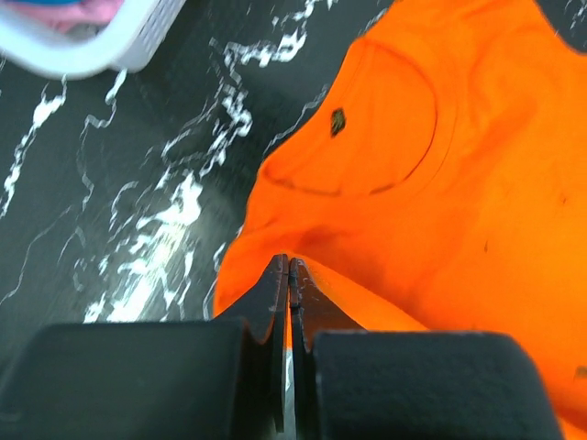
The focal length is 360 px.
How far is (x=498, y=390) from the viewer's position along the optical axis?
0.099 feet

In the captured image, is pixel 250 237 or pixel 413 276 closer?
pixel 250 237

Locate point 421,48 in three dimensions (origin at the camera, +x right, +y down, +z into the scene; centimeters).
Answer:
(9.5, -13.2, 26.7)

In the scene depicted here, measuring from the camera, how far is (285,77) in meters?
0.283

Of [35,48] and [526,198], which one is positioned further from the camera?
[526,198]

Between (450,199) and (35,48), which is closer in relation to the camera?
(35,48)

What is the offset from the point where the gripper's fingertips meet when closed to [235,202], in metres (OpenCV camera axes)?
(-0.045, -0.036, 0.133)

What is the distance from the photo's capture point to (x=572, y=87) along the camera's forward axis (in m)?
0.285

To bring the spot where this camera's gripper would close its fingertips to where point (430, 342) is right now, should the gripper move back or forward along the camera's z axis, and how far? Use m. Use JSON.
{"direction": "back", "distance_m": 0.116}

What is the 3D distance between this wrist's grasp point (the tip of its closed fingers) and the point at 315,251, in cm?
13.4

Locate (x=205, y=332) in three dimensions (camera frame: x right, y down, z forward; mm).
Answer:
(-8, 10, 34)

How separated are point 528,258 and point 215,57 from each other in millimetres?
309

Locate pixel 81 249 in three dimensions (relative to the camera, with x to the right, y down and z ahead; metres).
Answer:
(-0.164, 0.020, 0.273)

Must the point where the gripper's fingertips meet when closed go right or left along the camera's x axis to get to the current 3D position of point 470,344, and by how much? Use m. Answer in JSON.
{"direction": "right", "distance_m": 0.018}

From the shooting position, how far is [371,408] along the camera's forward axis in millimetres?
29

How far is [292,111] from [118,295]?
0.651 feet

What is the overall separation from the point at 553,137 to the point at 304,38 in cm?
22.0

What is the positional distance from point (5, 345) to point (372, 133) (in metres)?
0.329

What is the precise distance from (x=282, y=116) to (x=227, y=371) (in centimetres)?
26.9

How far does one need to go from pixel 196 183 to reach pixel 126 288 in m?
0.098

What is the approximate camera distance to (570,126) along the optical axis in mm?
293

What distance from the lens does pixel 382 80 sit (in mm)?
284

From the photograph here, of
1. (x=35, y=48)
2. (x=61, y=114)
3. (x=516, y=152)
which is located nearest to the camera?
(x=35, y=48)

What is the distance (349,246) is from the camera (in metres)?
0.288

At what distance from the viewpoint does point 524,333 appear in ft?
0.996

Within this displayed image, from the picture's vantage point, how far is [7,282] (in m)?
0.269

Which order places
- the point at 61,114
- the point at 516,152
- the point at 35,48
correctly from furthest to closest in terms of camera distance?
the point at 516,152, the point at 61,114, the point at 35,48
